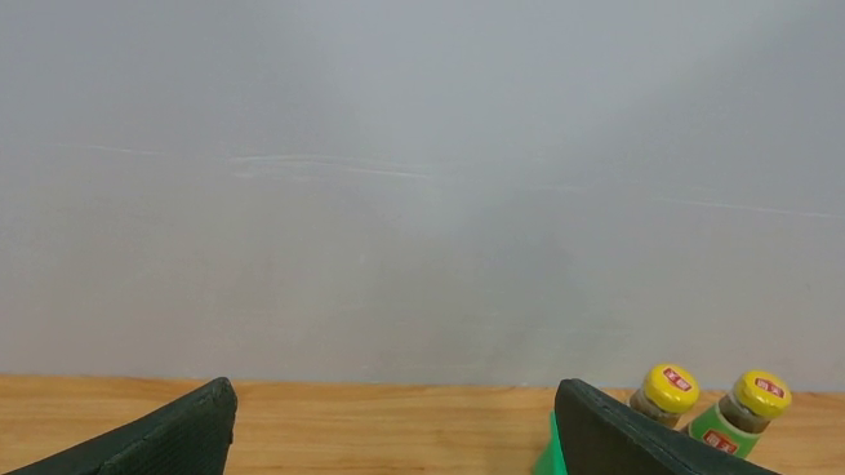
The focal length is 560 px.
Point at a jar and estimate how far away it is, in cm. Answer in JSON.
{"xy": [730, 425], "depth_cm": 38.0}
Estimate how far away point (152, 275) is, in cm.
43.4
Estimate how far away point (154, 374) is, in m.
0.512
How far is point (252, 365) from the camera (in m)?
0.519
